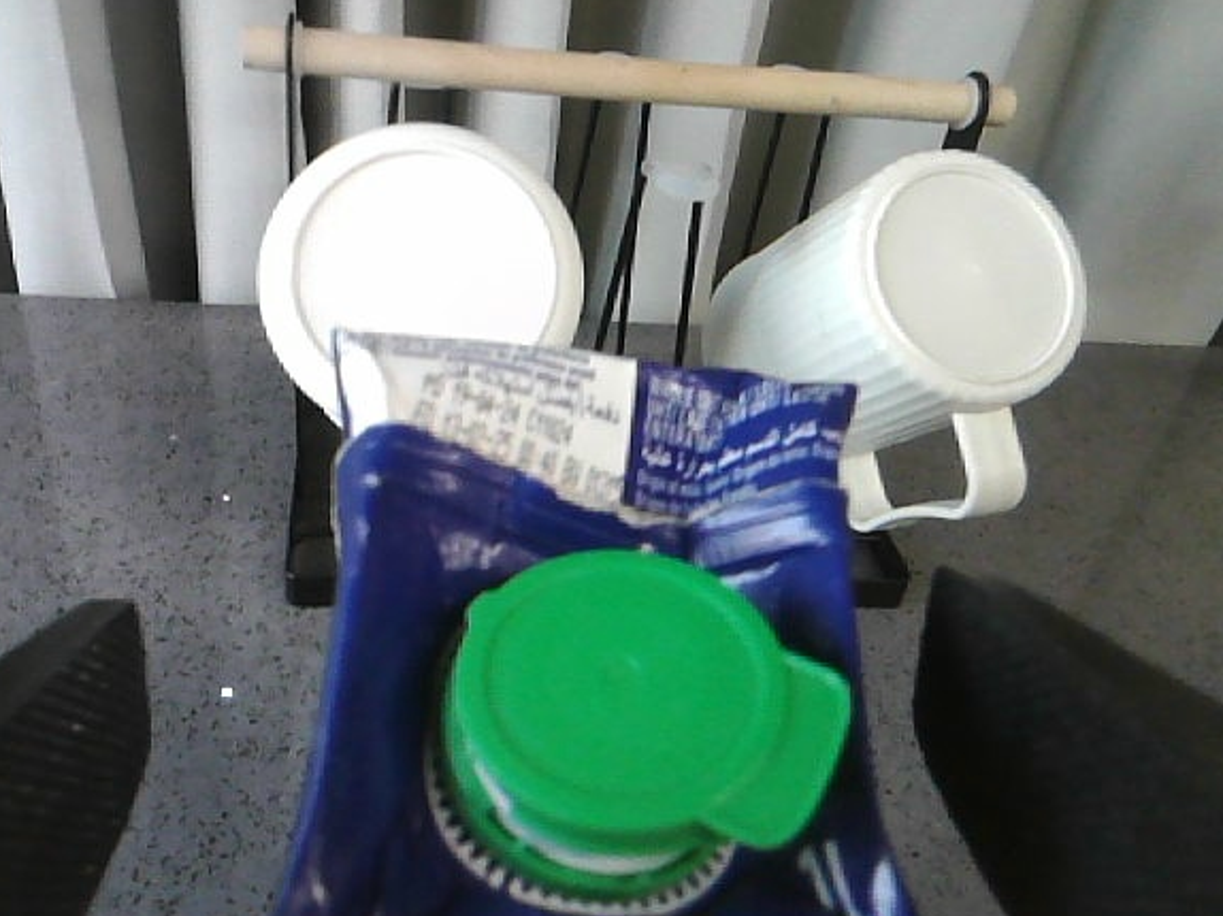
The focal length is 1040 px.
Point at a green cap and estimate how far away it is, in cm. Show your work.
Location: (633, 727)
Endpoints: (450, 677), (828, 781)
Size in the image = sqrt((828 - 450)**2 + (781 - 677)**2) = 392 px
Actual size ~ 3.4 cm
Depth = focal length * actual size / size in the image = 1040 * 3.4 / 392 = 9.0 cm
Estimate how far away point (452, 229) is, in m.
0.276
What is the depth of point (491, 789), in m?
0.091
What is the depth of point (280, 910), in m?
0.090
